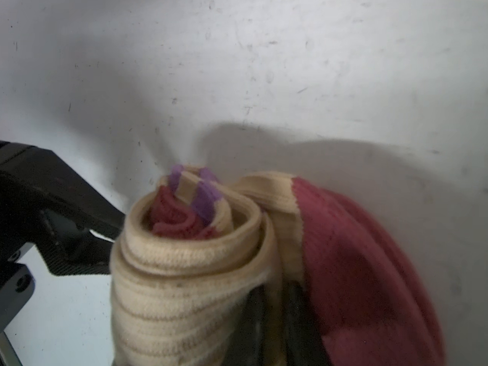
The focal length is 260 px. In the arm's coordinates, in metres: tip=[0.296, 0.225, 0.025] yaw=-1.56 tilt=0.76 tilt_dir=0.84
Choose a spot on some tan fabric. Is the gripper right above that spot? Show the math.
Tan fabric: at (181, 283)
Going straight down, the gripper lands at: (272, 295)
Error right in the picture: about -0.010 m
Error up in the picture: about 0.013 m
Picture right, in the arm's axes = (cos(yaw), sin(yaw)) = (cos(-1.56), sin(-1.56)) = (0.011, -1.000)
Picture up, in the arm's axes = (-sin(yaw), cos(yaw)) = (1.000, 0.011)
Move = error right * picture right + error up * picture up = -0.010 * (0.011, -1.000) + 0.013 * (1.000, 0.011) = (0.013, 0.010) m
New position = tip + move = (0.296, 0.225) + (0.013, 0.010) = (0.309, 0.235) m
Length of the move = sqrt(0.013^2 + 0.010^2) = 0.016 m
Lined up (within 0.02 m)? 0.016 < 0.02, so yes
